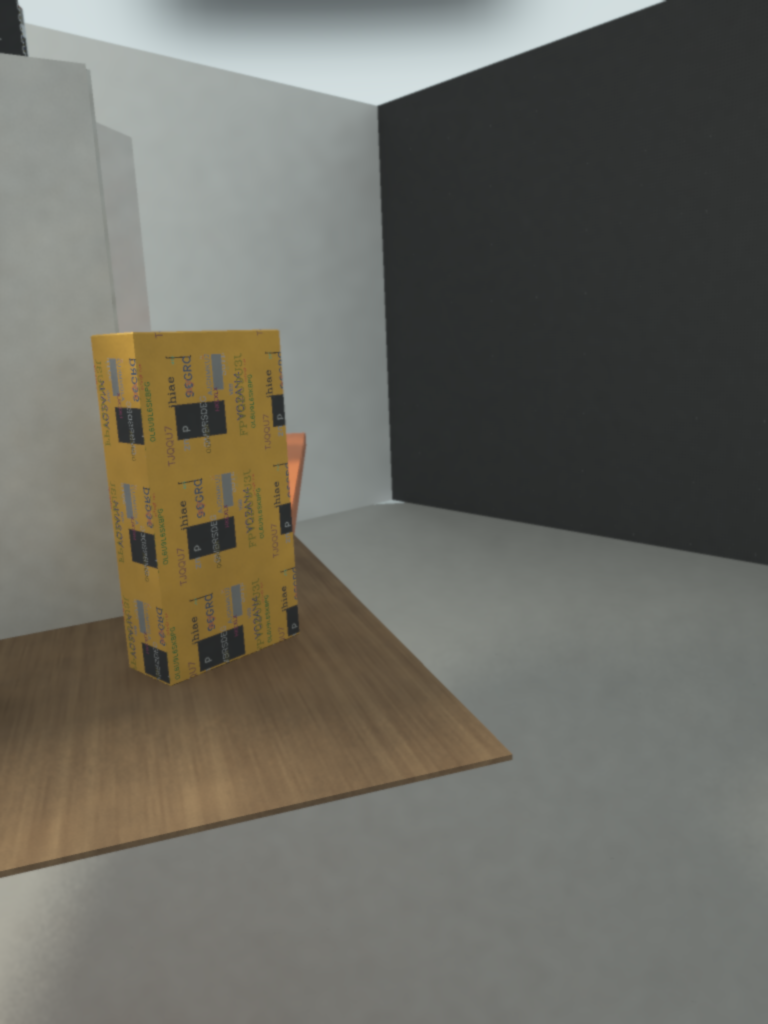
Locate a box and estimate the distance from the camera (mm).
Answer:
(198, 495), 392 mm

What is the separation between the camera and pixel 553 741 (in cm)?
207.9

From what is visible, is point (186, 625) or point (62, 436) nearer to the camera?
point (186, 625)

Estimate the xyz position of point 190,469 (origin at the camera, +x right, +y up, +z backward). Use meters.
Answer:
(-0.097, 0.021, -0.387)

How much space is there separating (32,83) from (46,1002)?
1.435m

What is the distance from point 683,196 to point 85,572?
3713 mm

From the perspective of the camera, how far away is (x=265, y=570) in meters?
0.431

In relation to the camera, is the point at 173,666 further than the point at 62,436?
No

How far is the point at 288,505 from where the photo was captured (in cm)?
43.9

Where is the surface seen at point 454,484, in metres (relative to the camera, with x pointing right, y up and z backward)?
(0.445, 0.174, -4.868)

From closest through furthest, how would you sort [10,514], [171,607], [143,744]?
1. [143,744]
2. [171,607]
3. [10,514]

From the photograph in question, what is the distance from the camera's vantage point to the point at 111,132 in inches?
41.34

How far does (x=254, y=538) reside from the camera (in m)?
0.423

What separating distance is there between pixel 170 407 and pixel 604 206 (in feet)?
12.839

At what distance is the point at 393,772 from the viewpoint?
307mm

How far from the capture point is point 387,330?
16.611 feet

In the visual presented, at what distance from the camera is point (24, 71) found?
16.72 inches

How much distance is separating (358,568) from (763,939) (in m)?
2.544
